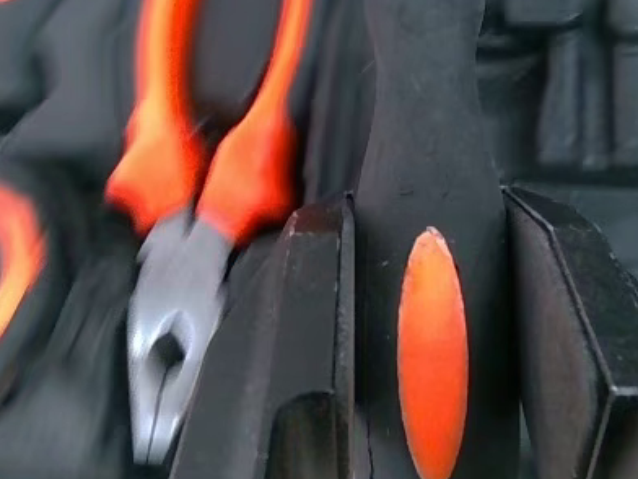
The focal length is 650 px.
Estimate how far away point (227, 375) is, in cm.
6.2
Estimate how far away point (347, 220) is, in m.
0.087
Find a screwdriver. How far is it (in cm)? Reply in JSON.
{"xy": [427, 326], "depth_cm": 7.9}
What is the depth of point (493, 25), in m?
0.149
